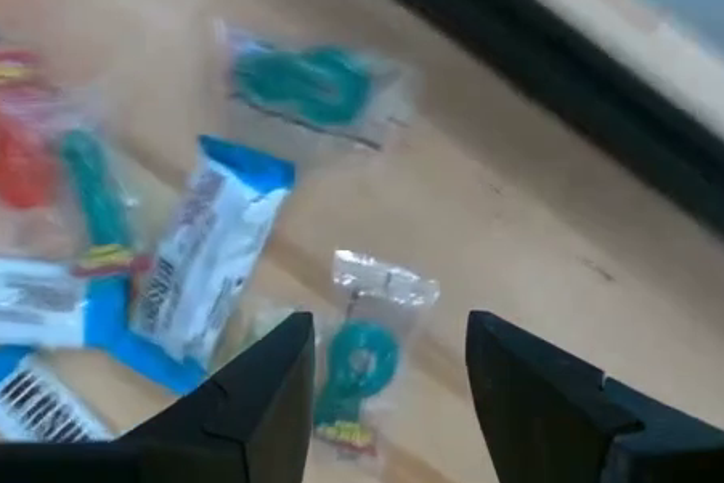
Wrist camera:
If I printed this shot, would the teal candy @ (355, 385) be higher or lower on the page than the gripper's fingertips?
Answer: Lower
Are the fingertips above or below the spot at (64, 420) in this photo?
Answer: Above
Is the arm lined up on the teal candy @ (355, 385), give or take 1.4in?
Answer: No
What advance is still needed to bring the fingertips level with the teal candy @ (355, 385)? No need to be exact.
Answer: Approx. 6cm
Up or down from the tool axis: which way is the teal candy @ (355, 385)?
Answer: Down
